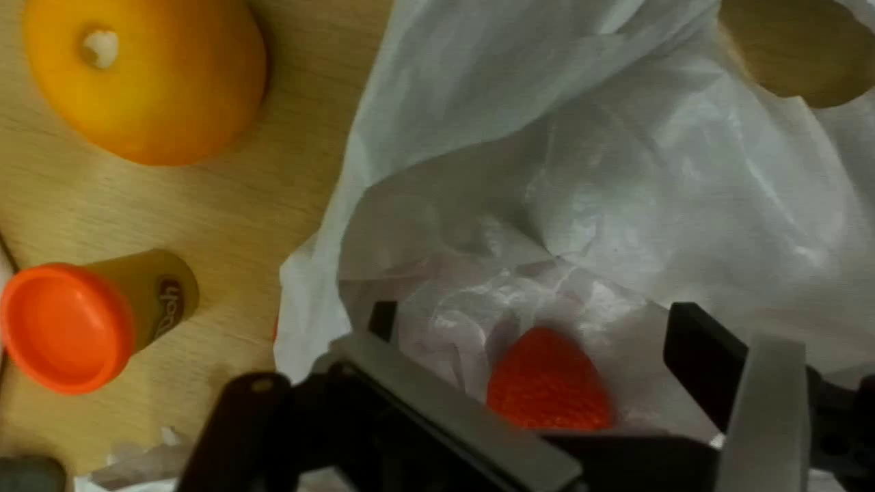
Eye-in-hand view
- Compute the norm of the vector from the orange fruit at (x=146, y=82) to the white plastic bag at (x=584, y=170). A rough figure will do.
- 15 centimetres
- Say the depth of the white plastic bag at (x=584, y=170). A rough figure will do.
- 18 centimetres
